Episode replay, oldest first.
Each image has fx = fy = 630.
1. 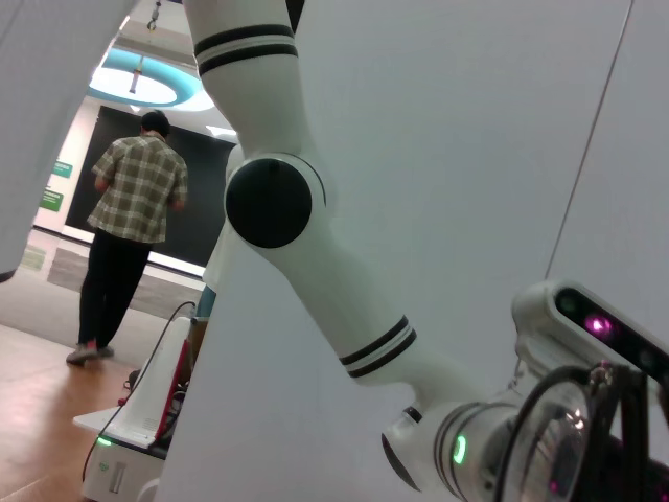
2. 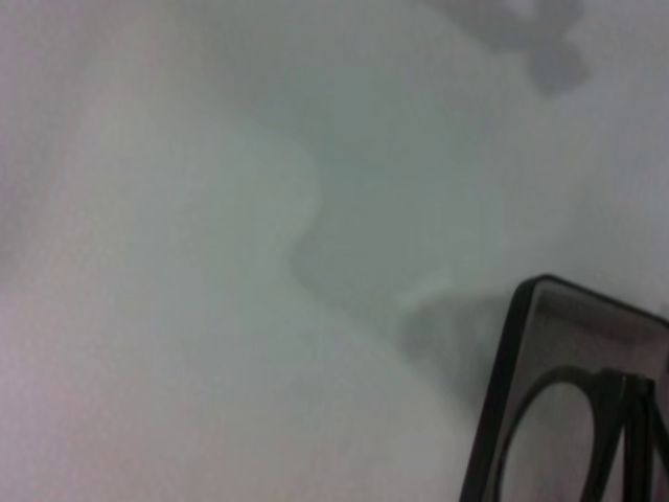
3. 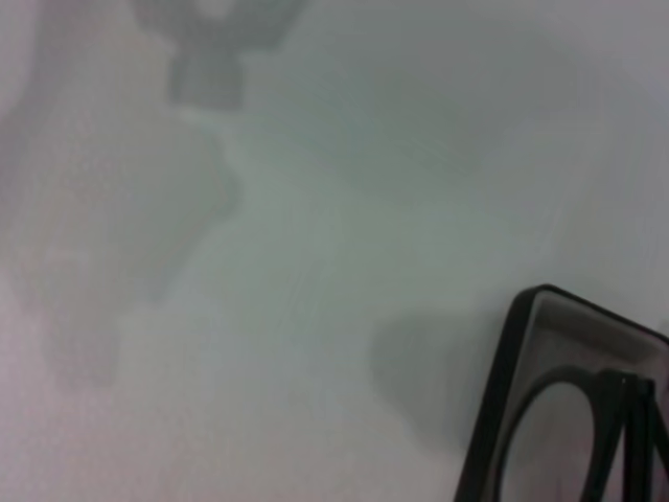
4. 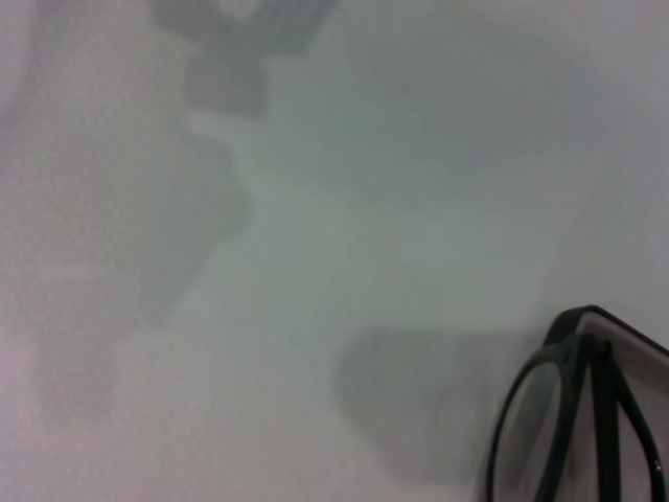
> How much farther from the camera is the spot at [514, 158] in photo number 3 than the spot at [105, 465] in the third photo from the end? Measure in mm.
48
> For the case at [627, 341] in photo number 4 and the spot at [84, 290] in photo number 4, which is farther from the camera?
case at [627, 341] in photo number 4
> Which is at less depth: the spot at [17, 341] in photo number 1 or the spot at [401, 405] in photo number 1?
spot at [401, 405] in photo number 1
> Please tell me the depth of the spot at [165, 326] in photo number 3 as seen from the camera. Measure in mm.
228
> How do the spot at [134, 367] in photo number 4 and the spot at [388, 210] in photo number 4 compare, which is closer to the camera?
spot at [134, 367] in photo number 4
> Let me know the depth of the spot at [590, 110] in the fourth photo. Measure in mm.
285
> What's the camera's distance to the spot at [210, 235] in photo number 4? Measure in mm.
220
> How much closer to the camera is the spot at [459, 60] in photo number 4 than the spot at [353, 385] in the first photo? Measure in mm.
440
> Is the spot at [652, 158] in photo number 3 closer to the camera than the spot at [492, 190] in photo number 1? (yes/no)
yes
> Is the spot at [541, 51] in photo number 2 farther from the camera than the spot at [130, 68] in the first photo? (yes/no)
no
